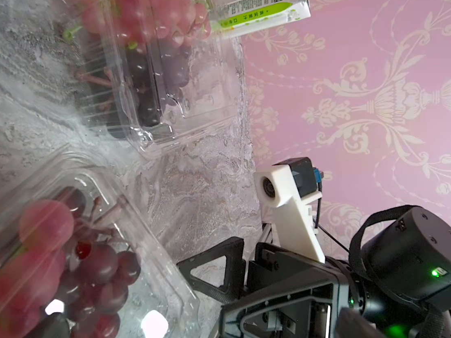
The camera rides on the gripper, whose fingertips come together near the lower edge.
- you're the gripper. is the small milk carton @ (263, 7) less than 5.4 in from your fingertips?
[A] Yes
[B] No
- B
